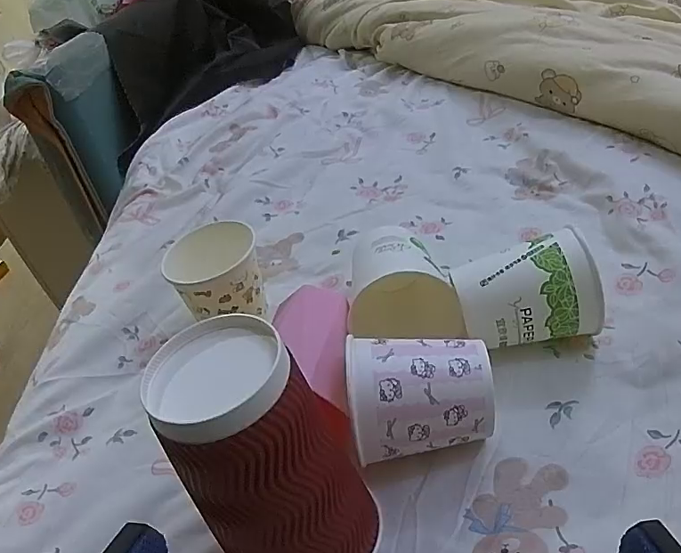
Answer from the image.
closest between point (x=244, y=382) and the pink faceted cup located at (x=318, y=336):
point (x=244, y=382)
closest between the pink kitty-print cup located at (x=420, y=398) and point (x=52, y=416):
pink kitty-print cup located at (x=420, y=398)
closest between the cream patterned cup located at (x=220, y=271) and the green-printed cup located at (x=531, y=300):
green-printed cup
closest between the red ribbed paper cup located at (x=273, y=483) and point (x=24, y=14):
red ribbed paper cup located at (x=273, y=483)
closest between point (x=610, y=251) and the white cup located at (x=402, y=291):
white cup located at (x=402, y=291)
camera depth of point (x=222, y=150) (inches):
26
